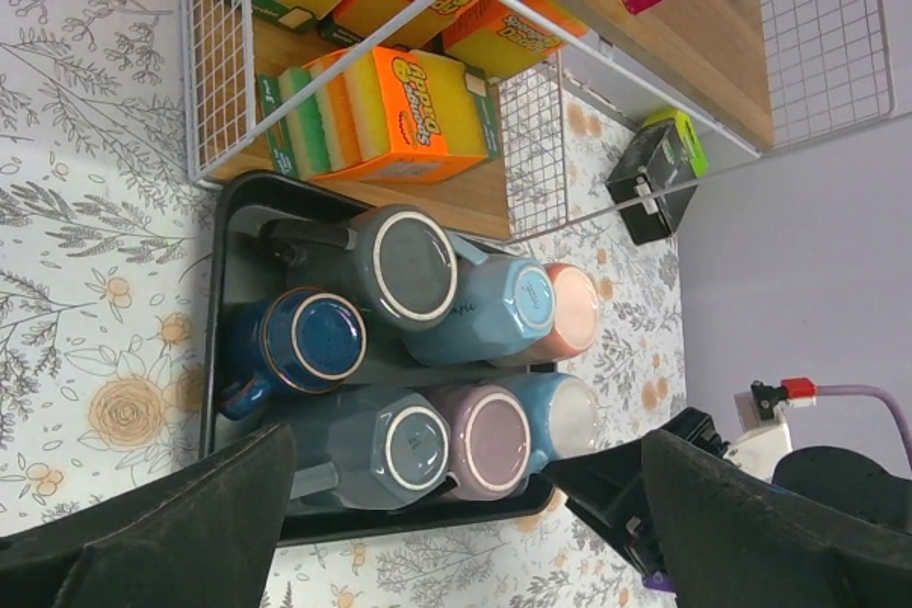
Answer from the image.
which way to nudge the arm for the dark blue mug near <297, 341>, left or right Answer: left
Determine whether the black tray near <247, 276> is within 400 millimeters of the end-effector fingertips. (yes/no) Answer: yes
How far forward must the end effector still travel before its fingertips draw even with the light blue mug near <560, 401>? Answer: 8.1 inches
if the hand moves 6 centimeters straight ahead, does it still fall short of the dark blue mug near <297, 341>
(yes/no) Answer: yes
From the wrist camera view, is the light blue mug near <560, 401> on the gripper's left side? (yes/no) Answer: no
